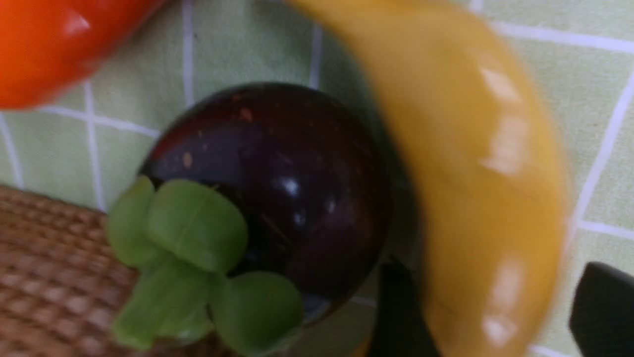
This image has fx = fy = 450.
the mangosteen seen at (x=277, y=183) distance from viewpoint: 0.089 metres
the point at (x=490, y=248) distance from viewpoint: 0.093 metres
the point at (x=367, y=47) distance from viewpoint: 0.091 metres
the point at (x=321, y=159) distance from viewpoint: 0.092 metres
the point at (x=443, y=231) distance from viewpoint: 0.095 metres
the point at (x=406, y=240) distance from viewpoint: 0.136 metres
